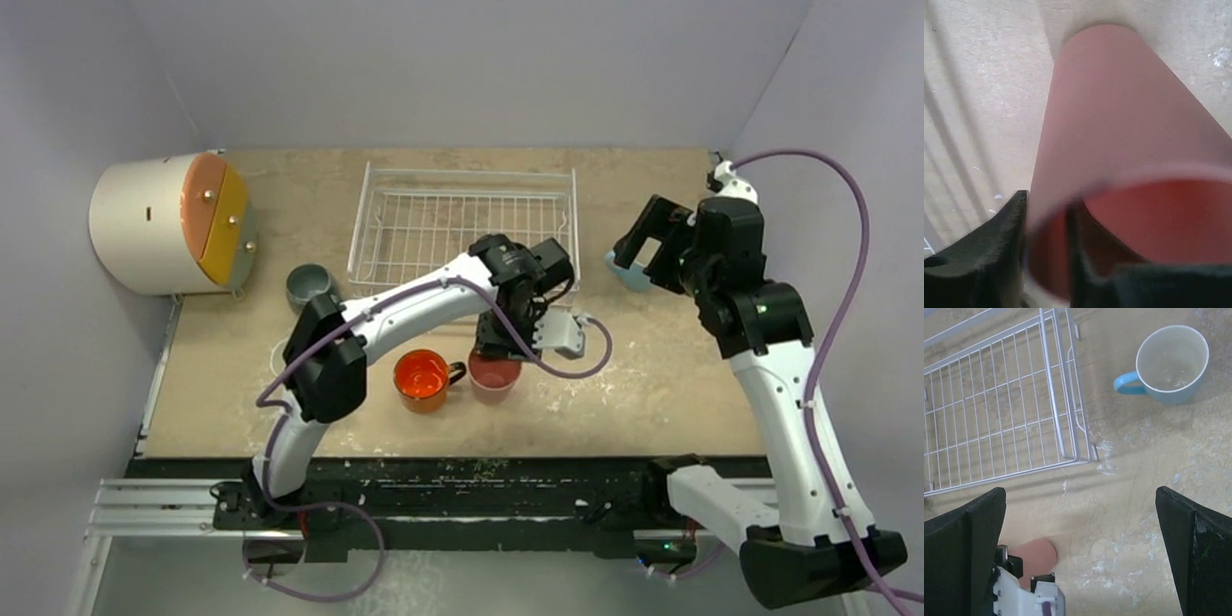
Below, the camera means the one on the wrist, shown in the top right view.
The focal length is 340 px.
The lateral move that lines the hand up with the pink tumbler at pixel <1130, 146> is 2.9cm to the right.
The z-distance from the camera to the pink tumbler at pixel <1130, 146> is 10.6cm.
